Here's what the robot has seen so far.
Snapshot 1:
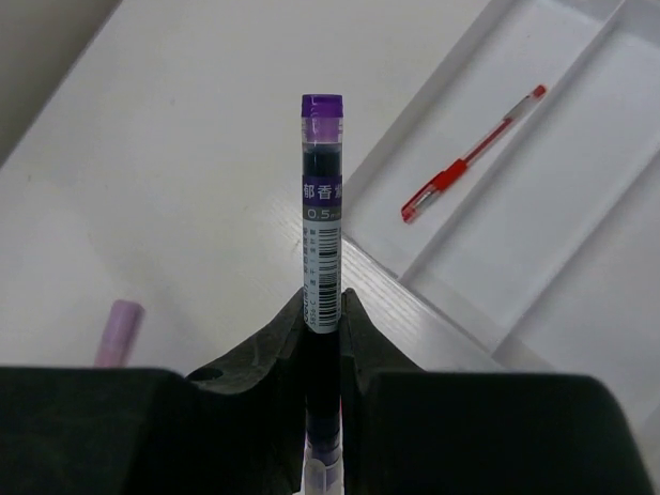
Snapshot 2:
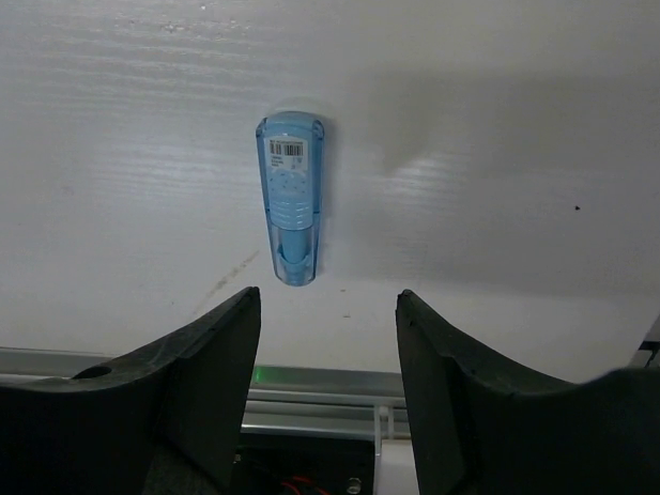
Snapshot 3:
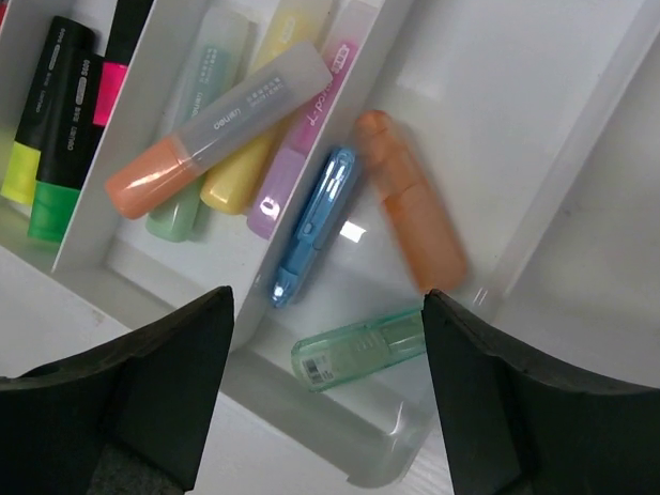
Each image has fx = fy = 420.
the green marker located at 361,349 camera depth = 0.206 m
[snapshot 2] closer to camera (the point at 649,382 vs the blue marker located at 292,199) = the point at 649,382
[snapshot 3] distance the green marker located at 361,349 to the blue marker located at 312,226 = 0.065 m
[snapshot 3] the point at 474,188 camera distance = 0.191 m
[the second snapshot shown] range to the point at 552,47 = 0.147 m
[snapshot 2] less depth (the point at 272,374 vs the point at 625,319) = the point at 625,319
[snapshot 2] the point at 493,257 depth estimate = 0.202 m
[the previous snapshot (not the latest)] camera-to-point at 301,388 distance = 0.293 m
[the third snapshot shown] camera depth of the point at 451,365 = 0.110 m
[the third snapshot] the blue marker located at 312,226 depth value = 0.191 m
